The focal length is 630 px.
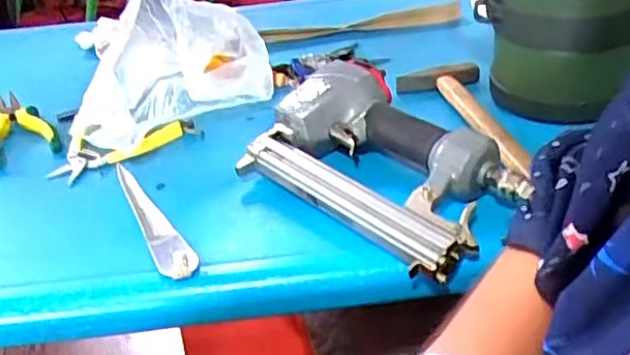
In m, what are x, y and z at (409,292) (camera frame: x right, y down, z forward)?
(0.072, 0.088, 0.483)

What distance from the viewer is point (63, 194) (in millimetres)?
587

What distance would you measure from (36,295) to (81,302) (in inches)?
1.35

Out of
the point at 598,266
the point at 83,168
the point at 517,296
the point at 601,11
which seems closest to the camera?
the point at 598,266

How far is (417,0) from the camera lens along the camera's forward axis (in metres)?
0.978

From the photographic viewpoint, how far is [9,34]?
3.081ft

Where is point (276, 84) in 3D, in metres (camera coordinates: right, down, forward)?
(-0.045, -0.110, 0.753)

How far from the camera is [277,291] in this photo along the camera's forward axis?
479mm

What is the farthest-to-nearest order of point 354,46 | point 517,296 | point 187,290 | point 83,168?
point 354,46 → point 83,168 → point 187,290 → point 517,296

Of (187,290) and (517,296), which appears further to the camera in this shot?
(187,290)

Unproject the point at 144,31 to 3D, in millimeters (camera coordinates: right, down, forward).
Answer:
(-183, -156, 682)

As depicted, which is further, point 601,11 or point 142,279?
point 601,11

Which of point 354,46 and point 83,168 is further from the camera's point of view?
point 354,46

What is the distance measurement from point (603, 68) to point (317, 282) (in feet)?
1.169

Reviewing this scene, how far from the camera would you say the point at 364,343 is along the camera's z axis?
898mm

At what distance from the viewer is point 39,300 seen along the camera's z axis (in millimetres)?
471

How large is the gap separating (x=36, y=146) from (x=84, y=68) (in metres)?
0.194

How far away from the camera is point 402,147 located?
57.2cm

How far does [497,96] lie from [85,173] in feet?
1.405

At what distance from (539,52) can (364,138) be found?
7.46 inches

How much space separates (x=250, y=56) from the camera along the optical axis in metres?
0.675

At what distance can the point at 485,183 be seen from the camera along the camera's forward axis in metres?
0.512

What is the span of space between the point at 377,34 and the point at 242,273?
47.3 cm
